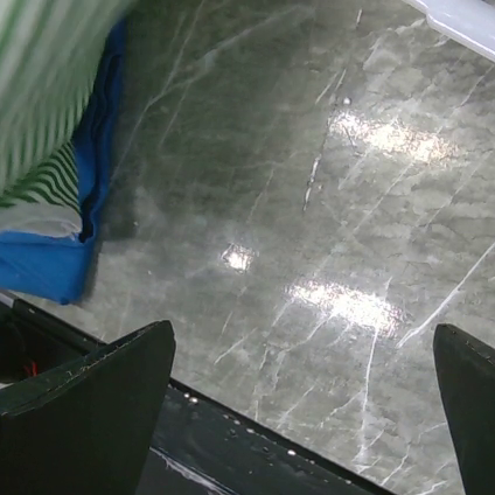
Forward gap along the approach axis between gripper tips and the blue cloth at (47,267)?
Around 7.5 inches to go.
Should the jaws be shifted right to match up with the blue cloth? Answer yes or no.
No
